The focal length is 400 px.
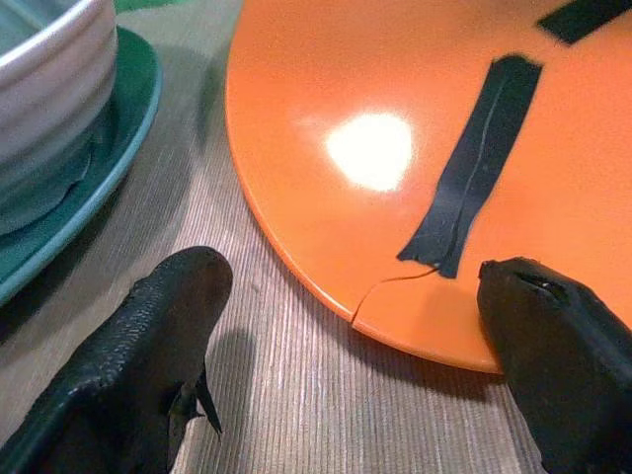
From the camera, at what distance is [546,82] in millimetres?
138

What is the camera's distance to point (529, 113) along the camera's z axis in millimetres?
134

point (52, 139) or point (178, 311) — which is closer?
point (178, 311)

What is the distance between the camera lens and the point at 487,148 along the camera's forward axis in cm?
13.0

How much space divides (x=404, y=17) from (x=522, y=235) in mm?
107

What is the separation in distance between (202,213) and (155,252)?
0.069ft

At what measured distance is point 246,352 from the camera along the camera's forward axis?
0.116 m

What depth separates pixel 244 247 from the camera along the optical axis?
0.137 metres

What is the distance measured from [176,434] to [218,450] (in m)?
0.033

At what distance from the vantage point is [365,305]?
0.105 metres

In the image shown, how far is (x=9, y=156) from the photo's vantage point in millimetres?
101

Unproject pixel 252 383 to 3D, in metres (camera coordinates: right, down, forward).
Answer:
(-0.019, 0.041, 0.111)

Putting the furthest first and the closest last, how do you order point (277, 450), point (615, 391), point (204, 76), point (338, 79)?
point (204, 76) → point (338, 79) → point (277, 450) → point (615, 391)

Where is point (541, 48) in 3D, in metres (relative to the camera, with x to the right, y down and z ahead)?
(0.081, -0.068, 0.145)

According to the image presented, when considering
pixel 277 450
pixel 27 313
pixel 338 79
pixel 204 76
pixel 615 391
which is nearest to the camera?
pixel 615 391

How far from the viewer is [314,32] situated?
0.553ft

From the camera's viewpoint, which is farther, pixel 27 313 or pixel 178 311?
pixel 27 313

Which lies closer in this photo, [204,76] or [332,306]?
[332,306]

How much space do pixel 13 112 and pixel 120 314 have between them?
6.4cm

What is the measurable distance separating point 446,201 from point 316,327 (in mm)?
55

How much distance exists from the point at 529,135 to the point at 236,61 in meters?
0.113

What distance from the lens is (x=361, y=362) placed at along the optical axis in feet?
0.360

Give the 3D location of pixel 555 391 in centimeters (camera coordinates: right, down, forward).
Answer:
(4.3, 2.9, 7.3)
